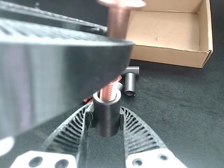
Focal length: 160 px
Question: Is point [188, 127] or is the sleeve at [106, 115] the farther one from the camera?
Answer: Point [188, 127]

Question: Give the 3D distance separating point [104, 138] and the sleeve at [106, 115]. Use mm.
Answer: 128 millimetres

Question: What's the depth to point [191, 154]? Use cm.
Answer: 21 centimetres

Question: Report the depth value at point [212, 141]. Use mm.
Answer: 210 millimetres

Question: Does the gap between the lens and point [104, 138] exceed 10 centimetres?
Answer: Yes

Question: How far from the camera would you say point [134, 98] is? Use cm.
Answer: 26 centimetres

